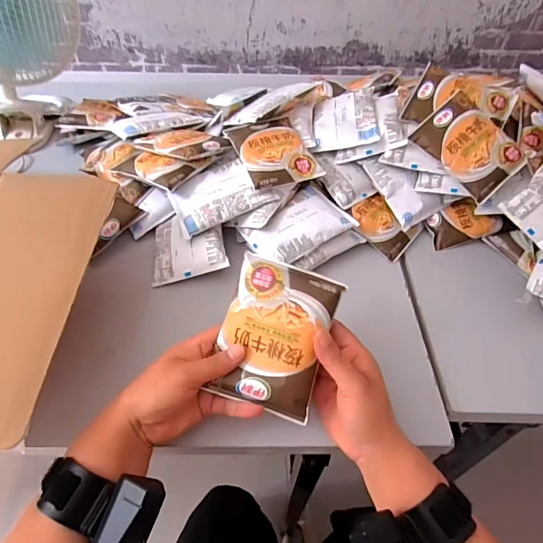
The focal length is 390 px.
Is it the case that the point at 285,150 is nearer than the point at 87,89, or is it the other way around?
the point at 285,150

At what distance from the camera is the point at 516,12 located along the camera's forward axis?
1.004 m

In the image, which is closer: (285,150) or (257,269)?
(257,269)

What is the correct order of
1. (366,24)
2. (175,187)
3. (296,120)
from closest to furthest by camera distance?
(175,187) < (296,120) < (366,24)

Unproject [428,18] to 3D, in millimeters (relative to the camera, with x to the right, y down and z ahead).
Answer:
(405, -651, 1010)

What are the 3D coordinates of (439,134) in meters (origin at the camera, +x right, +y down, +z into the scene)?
(0.222, -0.181, 0.519)

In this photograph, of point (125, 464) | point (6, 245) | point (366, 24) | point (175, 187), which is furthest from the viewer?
point (366, 24)

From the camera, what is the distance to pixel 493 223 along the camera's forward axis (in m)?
0.551

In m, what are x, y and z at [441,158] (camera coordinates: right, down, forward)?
(0.224, -0.148, 0.515)

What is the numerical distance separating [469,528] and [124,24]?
3.863 feet

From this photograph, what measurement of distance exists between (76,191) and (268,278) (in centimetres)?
24.1

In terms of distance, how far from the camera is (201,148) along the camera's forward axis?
520mm

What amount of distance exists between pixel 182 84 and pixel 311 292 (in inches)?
37.96

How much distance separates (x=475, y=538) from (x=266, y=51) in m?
1.101

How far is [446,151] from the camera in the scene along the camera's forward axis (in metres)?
0.511

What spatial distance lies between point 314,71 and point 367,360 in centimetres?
97.2

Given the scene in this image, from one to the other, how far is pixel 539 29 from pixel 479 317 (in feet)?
3.293

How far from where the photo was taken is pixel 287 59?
106.3cm

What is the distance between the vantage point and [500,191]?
53.9 centimetres

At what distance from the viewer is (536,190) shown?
469 mm

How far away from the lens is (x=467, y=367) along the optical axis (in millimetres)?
439

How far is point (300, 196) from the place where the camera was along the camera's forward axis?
20.96 inches

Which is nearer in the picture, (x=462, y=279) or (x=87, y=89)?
(x=462, y=279)
